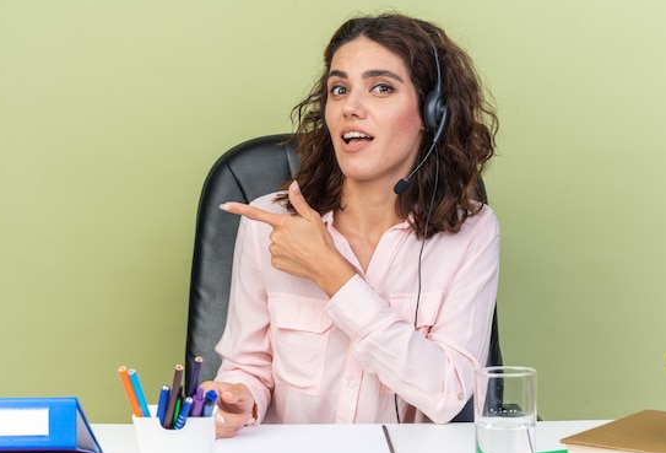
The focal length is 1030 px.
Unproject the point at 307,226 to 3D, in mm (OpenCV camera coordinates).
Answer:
(-41, 0, 1634)

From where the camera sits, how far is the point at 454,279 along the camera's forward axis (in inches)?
68.7

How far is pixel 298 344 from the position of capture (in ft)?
5.67

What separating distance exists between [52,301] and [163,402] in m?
1.33

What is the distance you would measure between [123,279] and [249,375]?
0.60 meters

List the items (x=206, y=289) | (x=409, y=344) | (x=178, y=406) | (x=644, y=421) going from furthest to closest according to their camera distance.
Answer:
(x=206, y=289), (x=409, y=344), (x=644, y=421), (x=178, y=406)

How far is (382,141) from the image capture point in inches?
68.3

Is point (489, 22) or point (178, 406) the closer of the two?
point (178, 406)

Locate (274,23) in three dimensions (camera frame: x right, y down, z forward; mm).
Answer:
(-128, -439, 2238)

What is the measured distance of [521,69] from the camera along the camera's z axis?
7.48 ft

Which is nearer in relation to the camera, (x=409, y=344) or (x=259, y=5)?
(x=409, y=344)

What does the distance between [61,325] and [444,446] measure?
1.20 m

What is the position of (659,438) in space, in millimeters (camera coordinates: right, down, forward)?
(348, 226, 1088)

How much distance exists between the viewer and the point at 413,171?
5.93 feet

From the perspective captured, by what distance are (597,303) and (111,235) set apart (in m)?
1.10

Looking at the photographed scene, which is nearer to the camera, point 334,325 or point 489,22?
point 334,325

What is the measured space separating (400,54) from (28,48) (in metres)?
0.87

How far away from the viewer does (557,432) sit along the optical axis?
1.37 meters

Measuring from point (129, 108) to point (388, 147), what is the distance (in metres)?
0.72

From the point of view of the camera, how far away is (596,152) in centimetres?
230

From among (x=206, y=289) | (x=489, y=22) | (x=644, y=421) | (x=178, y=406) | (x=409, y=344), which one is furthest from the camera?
(x=489, y=22)

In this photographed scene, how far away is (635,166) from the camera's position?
2299mm

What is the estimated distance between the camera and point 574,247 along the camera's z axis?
7.59 feet
